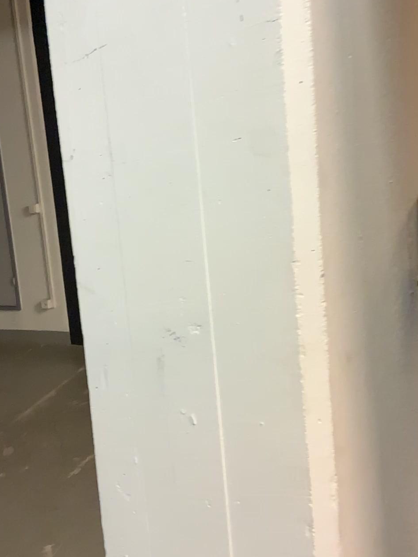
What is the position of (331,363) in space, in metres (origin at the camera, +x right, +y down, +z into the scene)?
(0.14, 0.09, 0.79)

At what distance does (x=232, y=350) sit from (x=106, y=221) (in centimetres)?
24

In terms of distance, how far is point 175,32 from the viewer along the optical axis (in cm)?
79

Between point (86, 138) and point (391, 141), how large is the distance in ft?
1.27

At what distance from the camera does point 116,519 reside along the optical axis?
1040mm

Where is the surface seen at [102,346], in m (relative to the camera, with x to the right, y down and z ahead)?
(-0.15, 0.09, 0.98)

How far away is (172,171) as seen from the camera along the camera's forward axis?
84cm

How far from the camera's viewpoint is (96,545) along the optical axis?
2.83 m

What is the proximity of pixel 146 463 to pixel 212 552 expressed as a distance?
143mm

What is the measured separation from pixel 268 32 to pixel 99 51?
0.83ft

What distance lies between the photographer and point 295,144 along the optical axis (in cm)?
73

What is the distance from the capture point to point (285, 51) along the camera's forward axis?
0.71 metres

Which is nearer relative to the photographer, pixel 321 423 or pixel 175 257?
pixel 321 423

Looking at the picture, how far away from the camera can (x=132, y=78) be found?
0.84 m

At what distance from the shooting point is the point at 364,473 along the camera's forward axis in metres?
0.87

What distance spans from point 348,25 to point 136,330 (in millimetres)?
457

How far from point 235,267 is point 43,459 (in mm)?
3137

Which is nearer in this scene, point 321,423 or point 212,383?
point 321,423

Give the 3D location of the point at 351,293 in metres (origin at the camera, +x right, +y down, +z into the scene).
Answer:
(0.16, 0.02, 0.82)

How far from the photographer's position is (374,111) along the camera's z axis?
83 centimetres
